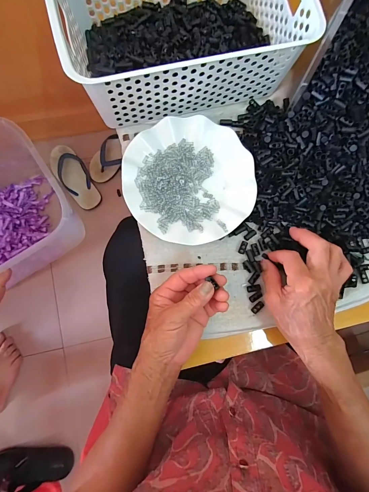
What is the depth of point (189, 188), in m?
0.369
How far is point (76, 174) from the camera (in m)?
0.846
